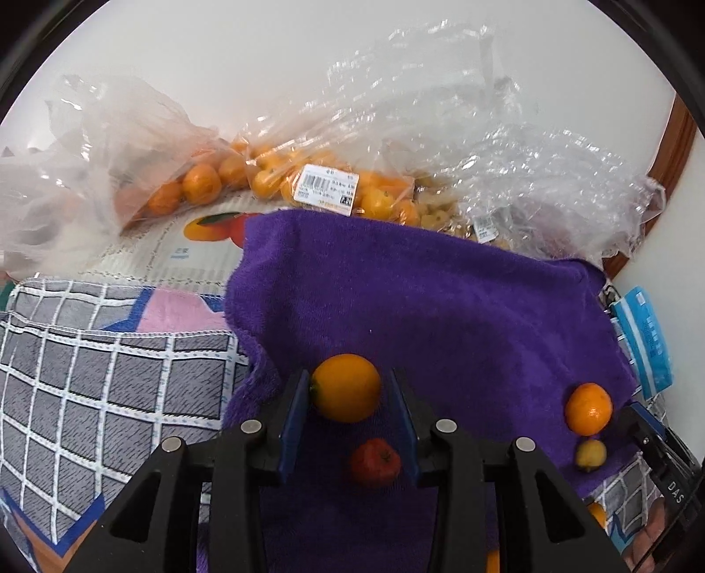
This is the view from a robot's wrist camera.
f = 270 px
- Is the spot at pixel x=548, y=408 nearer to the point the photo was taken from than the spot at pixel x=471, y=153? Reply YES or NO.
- YES
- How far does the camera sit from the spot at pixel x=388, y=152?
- roughly 8.7 inches
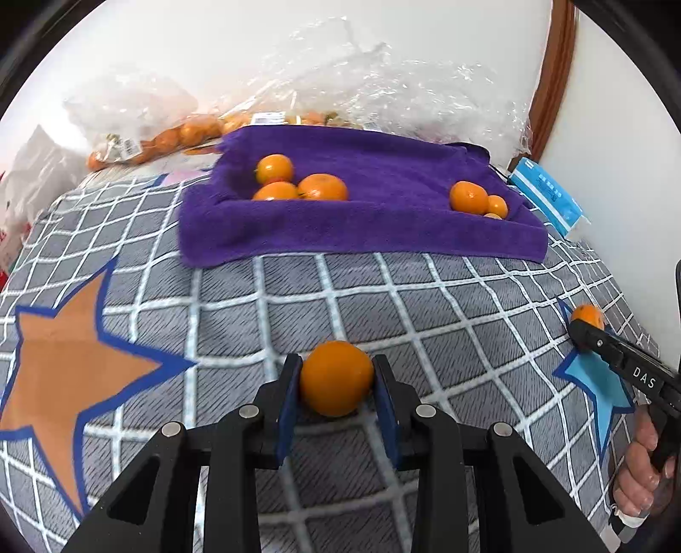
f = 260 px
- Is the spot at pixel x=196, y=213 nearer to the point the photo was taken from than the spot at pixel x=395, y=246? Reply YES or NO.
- YES
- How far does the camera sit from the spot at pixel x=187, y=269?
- roughly 5.9 inches
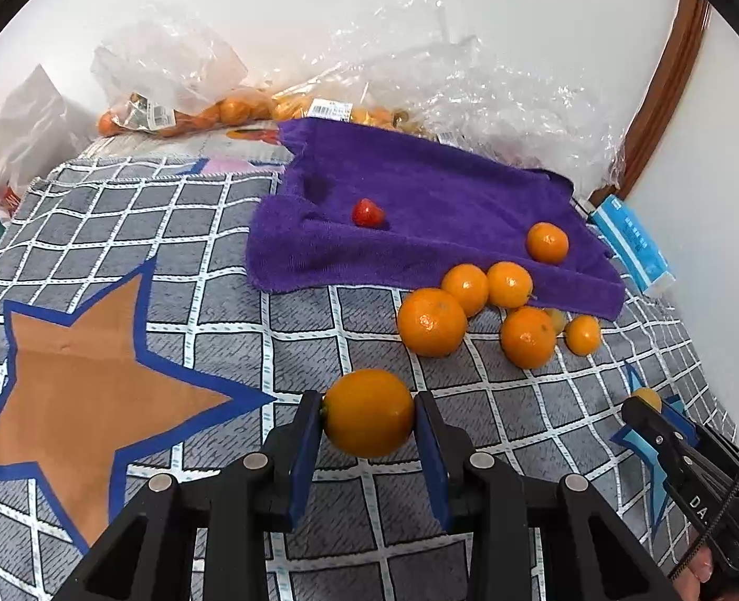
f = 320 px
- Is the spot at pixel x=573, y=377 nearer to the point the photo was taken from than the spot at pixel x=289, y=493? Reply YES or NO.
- NO
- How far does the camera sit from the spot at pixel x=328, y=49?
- roughly 12.5 inches
